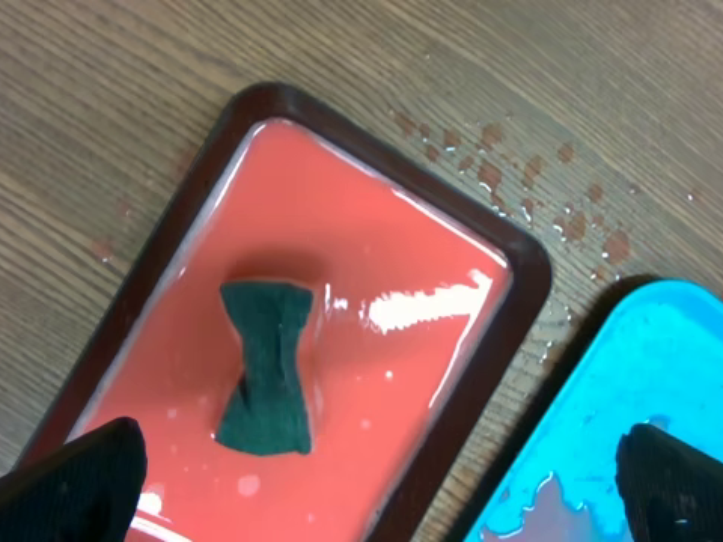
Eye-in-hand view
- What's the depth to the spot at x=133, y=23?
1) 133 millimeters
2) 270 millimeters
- 2
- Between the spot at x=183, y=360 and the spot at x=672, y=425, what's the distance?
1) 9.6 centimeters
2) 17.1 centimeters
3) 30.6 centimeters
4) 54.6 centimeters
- 3
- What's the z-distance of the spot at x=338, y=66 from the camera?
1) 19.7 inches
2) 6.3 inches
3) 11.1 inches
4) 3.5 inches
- 3
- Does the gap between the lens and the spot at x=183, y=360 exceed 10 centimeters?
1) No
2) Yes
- 2
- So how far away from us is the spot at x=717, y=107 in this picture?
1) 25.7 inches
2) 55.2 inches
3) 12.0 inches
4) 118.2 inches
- 3
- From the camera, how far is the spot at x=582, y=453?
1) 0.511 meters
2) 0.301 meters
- 2
